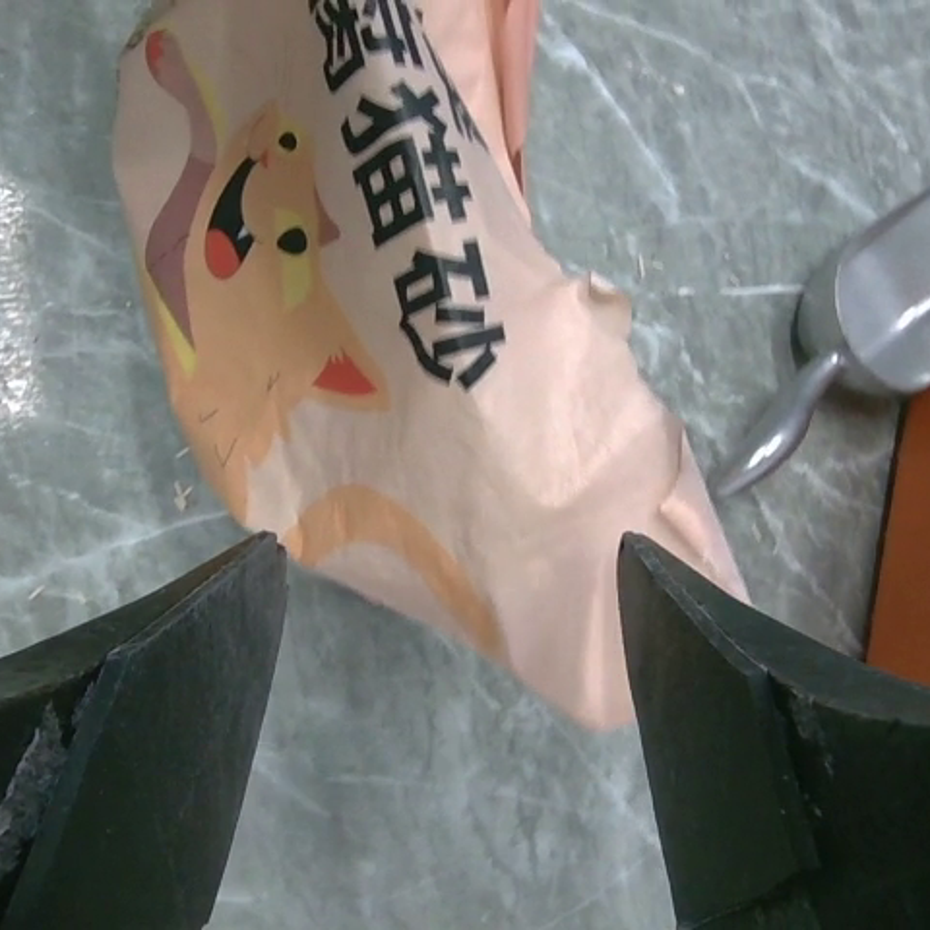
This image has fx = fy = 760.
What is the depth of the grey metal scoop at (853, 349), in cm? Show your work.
Actual size ≈ 6.5 cm
Edges: (808, 281), (883, 394)
Apparent size = √((883 − 808)² + (394 − 281)²) = 136 px
Distance = focal length × actual size ÷ apparent size = 760 × 6.5 ÷ 136 = 36.3 cm
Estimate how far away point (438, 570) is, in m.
0.175
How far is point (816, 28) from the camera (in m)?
0.401
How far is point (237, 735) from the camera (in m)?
0.119
